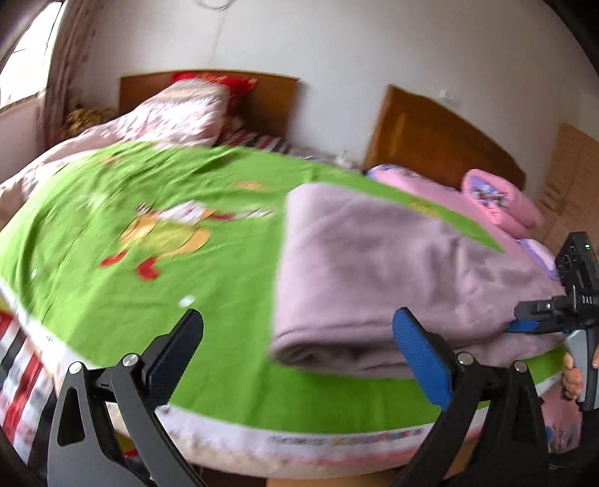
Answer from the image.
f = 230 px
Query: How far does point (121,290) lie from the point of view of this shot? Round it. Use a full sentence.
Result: From the viewpoint of this photo, point (121,290) is 6 inches away.
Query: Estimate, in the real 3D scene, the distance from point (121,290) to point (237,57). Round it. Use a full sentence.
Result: Point (121,290) and point (237,57) are 70 inches apart.
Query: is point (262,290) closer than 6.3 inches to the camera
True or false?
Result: False
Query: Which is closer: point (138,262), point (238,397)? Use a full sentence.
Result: Of point (138,262) and point (238,397), the camera is closer to point (238,397).
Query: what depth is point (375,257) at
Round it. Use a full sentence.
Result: The estimated depth of point (375,257) from the camera is 9 inches.
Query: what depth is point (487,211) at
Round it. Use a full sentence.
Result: The scene depth at point (487,211) is 49 inches.
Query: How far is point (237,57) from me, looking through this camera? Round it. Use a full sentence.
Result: From the lens, point (237,57) is about 48 inches away.
